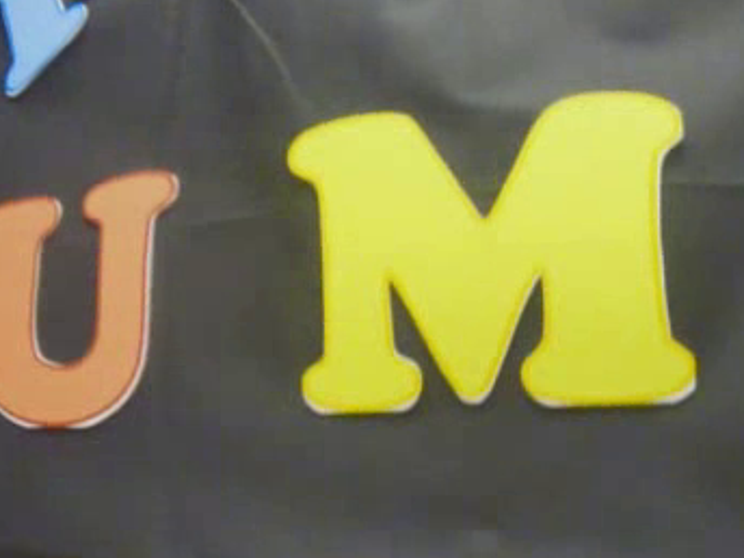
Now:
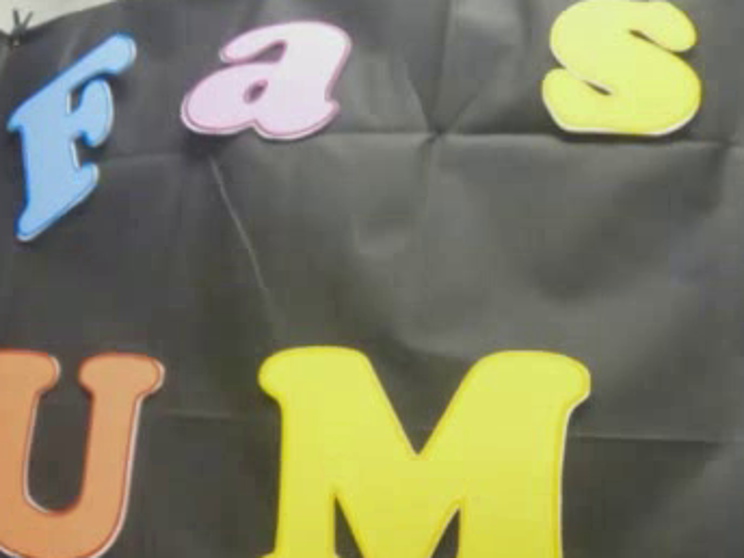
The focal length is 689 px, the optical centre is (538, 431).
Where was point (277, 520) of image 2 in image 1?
[324, 319]
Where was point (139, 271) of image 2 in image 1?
[141, 93]
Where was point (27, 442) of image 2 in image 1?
[33, 294]
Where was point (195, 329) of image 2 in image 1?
[210, 135]
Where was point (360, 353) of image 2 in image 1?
[404, 115]
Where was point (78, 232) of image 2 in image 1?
[71, 72]
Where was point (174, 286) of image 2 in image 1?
[181, 98]
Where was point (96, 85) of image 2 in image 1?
out of view
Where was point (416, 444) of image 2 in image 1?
[481, 207]
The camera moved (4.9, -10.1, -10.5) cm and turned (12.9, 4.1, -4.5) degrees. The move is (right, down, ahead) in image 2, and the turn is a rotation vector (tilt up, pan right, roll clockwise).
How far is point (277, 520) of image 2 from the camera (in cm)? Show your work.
In image 1: (324, 319)
Lens distortion: too large to triangulate
Depth by eye ≈ 68.1 cm
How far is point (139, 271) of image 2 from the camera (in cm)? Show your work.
In image 1: (141, 93)
Lens distortion: too large to triangulate
Depth by eye ≈ 73.5 cm
